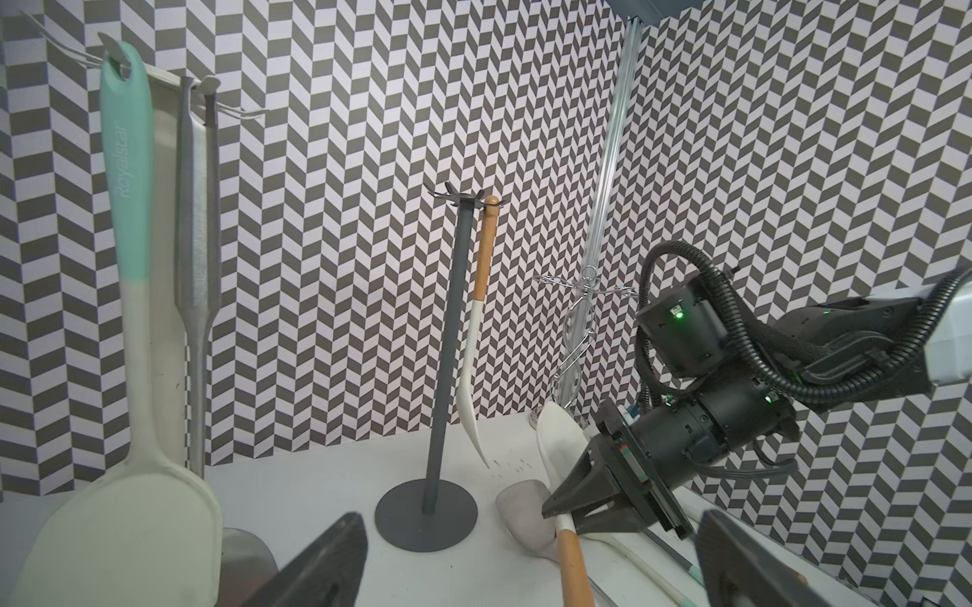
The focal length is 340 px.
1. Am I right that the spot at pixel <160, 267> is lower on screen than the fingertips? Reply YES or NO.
NO
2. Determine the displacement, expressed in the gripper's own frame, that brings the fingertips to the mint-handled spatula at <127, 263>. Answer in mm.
left: 220mm, then up: 31mm, then forward: 125mm
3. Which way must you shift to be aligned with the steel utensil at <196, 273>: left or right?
left
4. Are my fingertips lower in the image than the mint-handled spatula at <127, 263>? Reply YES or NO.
YES
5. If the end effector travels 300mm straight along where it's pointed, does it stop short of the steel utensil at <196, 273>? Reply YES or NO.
NO
